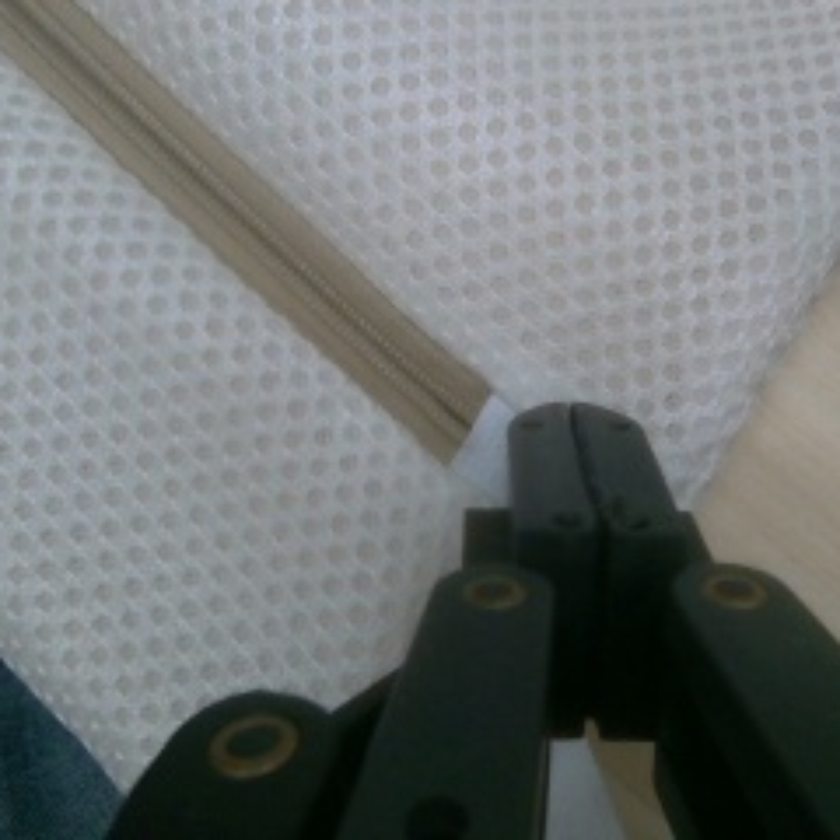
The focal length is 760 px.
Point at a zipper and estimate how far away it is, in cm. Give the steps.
Location: (232, 211)
Edge pixels: (198, 234), (255, 172)
Size in pixels = √((255 − 198)² + (234 − 172)²) = 84 px
Actual size ≈ 1.1 cm
Depth = focal length × actual size / size in pixels = 760 × 1.1 / 84 = 10.0 cm
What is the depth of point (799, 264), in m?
0.097
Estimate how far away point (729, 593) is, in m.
0.066
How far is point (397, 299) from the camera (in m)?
0.099
